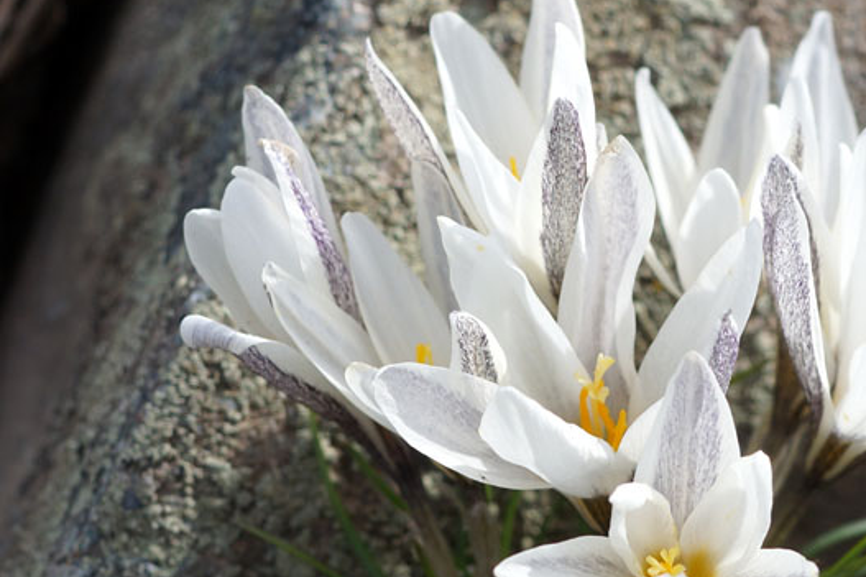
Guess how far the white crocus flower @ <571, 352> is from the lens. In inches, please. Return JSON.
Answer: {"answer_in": 8.4}
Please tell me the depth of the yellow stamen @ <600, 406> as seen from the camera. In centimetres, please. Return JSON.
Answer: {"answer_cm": 21.6}
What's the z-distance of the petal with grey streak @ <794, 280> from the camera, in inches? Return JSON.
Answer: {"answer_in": 8.4}
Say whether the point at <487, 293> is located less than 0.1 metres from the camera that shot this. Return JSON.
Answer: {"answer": false}
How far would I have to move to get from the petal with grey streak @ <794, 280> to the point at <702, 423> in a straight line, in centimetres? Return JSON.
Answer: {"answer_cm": 2.1}
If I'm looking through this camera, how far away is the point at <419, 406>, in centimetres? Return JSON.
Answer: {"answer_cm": 20.6}
